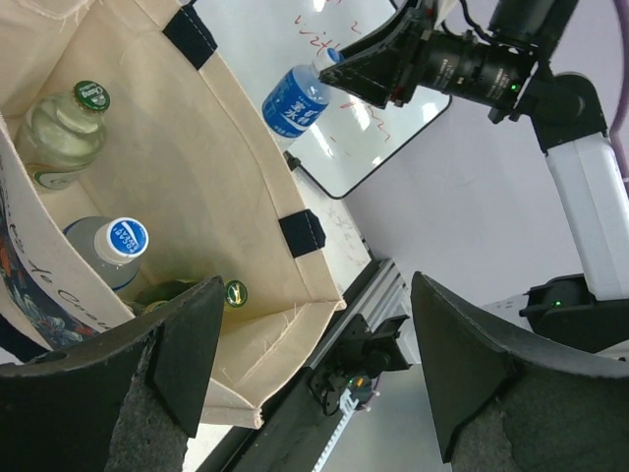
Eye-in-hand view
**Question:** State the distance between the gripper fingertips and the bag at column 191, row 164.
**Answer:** 0.274 meters

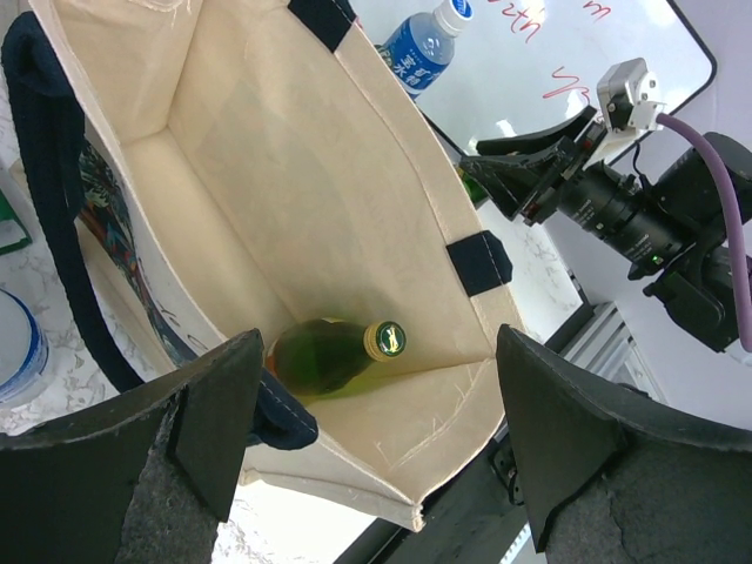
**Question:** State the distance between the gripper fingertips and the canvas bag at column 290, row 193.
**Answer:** 0.271 meters

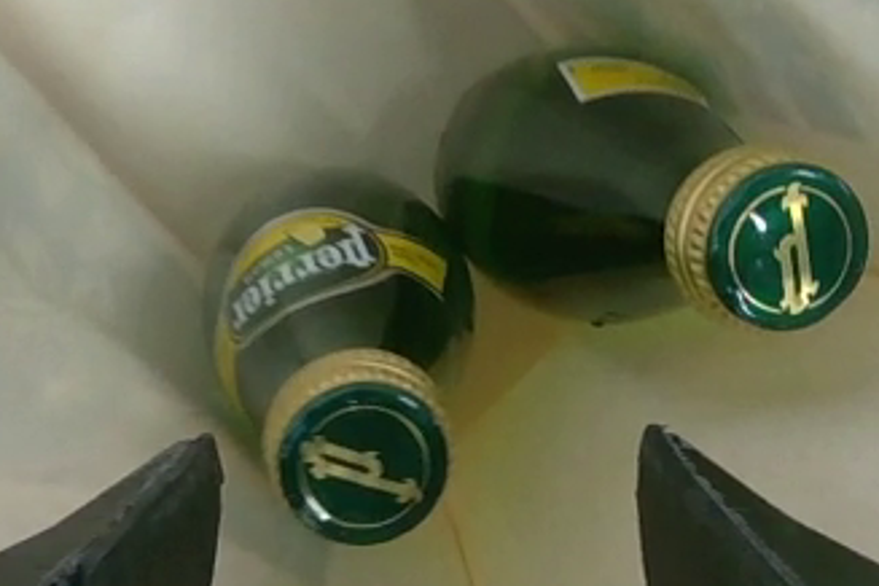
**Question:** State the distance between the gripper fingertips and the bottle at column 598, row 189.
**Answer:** 0.076 meters

